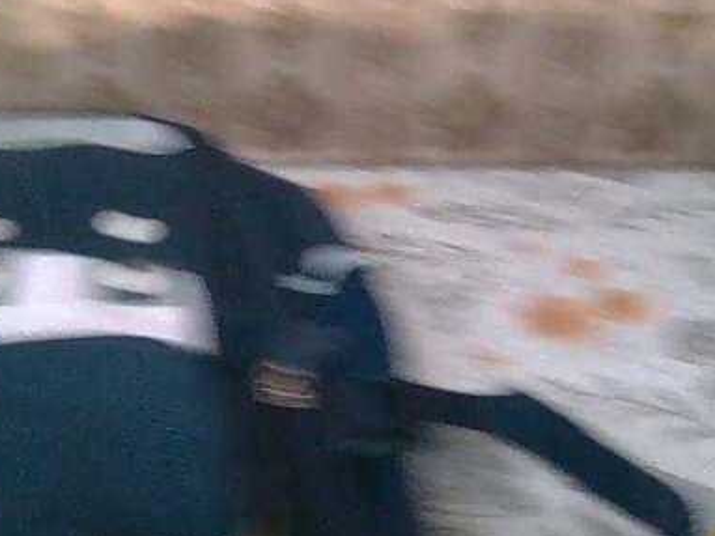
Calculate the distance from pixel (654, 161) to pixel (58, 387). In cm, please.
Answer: 49.4 cm
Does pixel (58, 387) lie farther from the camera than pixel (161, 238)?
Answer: No
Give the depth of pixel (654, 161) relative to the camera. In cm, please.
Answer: 57.1 cm
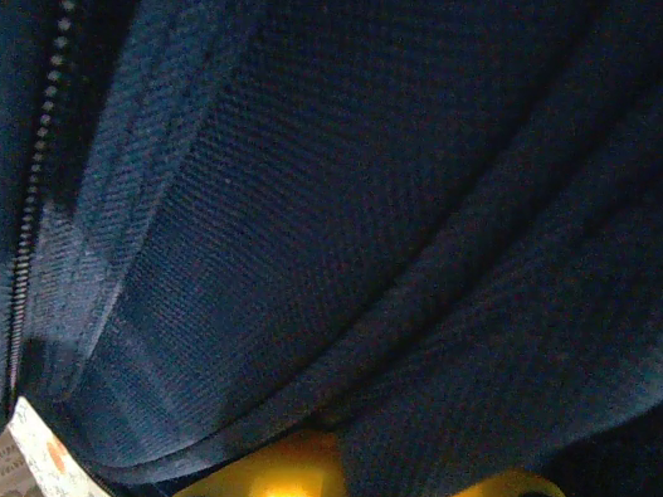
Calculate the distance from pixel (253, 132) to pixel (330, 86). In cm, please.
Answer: 1.5 cm
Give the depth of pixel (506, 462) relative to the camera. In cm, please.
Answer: 6.0 cm
